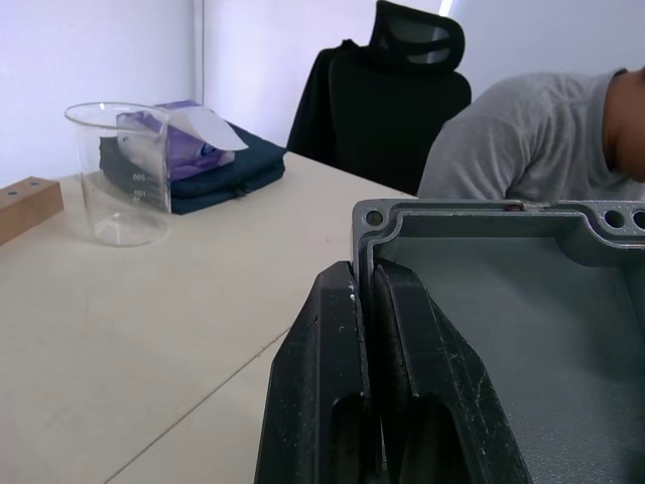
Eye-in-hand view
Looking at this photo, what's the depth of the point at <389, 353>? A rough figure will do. Roughly 7 centimeters.
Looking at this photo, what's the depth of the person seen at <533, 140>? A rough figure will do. Roughly 70 centimeters.
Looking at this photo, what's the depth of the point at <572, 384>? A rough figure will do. Roughly 9 centimeters.
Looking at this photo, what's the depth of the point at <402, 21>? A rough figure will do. Roughly 87 centimeters.
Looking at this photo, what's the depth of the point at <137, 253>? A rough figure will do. Roughly 39 centimeters.
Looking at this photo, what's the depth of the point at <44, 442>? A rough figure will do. Roughly 22 centimeters.
